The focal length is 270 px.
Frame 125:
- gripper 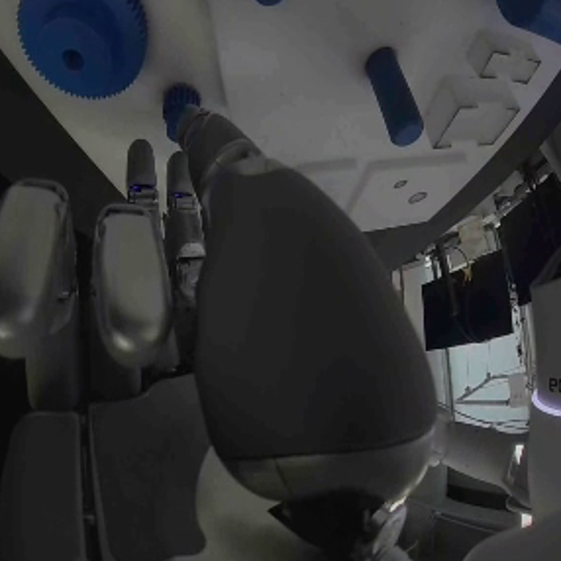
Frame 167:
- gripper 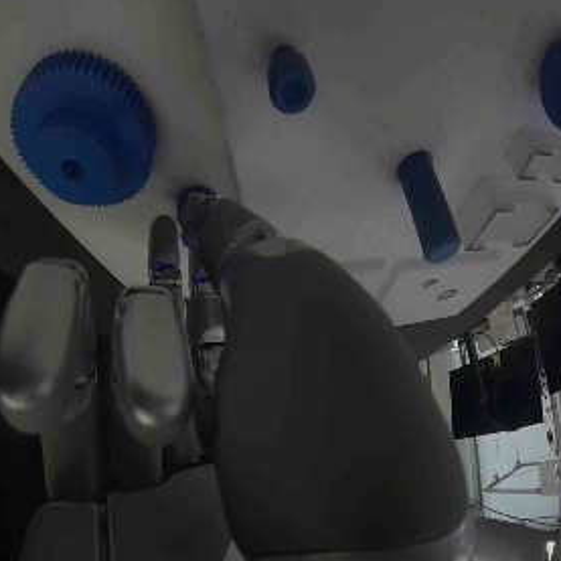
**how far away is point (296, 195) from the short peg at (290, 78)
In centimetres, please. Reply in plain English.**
Between the short peg at (290, 78) and point (296, 195), the distance is 6.2 cm.

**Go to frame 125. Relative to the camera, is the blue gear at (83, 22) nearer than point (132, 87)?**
Yes.

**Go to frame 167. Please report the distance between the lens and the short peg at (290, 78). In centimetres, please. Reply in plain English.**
The short peg at (290, 78) lies at roughly 6.6 cm from the camera.

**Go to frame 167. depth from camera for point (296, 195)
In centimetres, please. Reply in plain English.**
The distance between the camera and point (296, 195) comes out to 12.7 cm.

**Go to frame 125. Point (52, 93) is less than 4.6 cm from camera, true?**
No.

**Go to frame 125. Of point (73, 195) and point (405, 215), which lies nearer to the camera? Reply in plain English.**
When point (73, 195) and point (405, 215) are compared by distance to the camera, the closer is point (73, 195).

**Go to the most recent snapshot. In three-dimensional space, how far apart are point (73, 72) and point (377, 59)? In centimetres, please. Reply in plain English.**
Taking depth into account, point (73, 72) and point (377, 59) are 9.8 cm apart.

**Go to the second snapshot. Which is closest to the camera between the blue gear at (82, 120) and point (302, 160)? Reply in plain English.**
Looking at the blue gear at (82, 120) and point (302, 160), what sits nearer the lens is the blue gear at (82, 120).

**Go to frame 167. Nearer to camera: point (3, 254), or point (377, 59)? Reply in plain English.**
Depth-wise, of point (3, 254) and point (377, 59), the nearer is point (377, 59).

